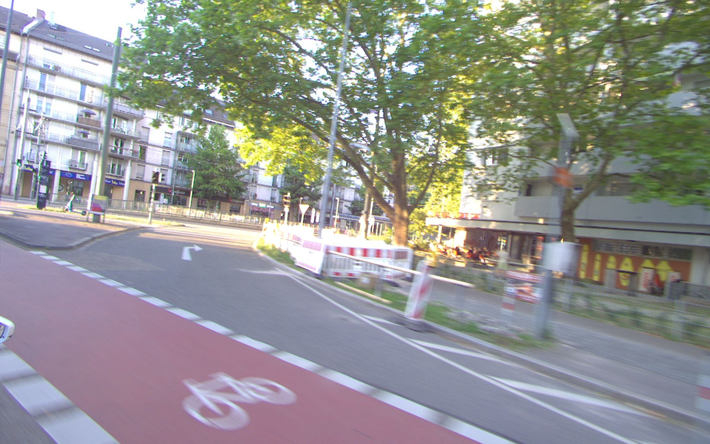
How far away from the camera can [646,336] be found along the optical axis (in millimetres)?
8174

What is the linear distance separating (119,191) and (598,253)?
5895cm

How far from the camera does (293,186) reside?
63.3 m

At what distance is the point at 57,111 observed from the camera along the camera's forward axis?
45.9 m

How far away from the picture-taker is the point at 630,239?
776 inches

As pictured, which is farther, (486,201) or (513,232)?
(486,201)

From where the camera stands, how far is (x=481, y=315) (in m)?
8.03

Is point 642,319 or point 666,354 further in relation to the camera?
point 642,319

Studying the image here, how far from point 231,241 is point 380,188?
9.50 m

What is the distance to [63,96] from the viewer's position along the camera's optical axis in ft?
151

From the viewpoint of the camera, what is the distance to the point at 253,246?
1987 centimetres

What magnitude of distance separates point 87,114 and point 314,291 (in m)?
54.2

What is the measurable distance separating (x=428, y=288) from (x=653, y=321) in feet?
26.0

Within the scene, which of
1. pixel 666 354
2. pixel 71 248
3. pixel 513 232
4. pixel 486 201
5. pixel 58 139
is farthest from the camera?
pixel 58 139

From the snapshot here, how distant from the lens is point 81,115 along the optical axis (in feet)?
155

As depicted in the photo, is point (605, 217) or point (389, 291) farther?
point (605, 217)

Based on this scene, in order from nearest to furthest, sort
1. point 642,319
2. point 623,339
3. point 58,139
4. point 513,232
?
point 623,339 → point 642,319 → point 513,232 → point 58,139

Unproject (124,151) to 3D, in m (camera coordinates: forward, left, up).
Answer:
(52.31, 33.35, 11.10)

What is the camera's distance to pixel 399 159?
21.8 metres

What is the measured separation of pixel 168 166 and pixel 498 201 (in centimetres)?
5026

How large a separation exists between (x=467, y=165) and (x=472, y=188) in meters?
12.9

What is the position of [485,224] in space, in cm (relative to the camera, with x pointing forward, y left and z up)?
(2708, -956, 52)

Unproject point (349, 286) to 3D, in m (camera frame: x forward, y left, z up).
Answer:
(9.80, 0.20, -1.40)
